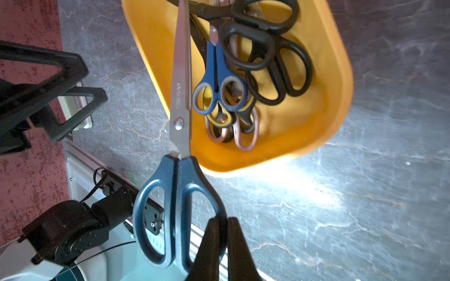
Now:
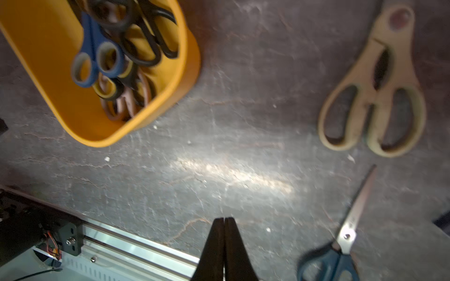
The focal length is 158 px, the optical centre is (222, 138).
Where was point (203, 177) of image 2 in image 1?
[292, 209]
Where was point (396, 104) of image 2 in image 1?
out of view
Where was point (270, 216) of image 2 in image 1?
[364, 269]
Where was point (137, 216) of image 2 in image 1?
hidden
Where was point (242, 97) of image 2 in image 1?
[364, 145]
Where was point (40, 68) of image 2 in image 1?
[168, 94]
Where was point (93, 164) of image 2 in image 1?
hidden
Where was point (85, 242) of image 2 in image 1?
[163, 226]
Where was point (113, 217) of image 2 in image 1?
[191, 216]
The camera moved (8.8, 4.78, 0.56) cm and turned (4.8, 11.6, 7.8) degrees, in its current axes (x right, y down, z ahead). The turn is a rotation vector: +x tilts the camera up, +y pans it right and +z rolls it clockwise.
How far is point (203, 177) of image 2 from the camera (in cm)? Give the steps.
Match in image 1: (292, 209)
Lens distortion: small
With the camera's turn undone = (292, 209) rotated by (-4.8, -11.6, -7.8) degrees = (268, 212)
Parallax in x = 268 - 203 = 65 px
Pixels from centre = 268 - 222 = 46 px
Depth = (focal length × move right - pixels from centre × move ahead) / parallax = (158 × 8.8 - 46 × 0.56) / 65 = (1390.4 - 25.76) / 65 = 1364.64 / 65 = 21.0 cm
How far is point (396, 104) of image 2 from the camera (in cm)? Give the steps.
Match in image 1: out of view, so can't triangulate
Depth ≈ 15.2 cm
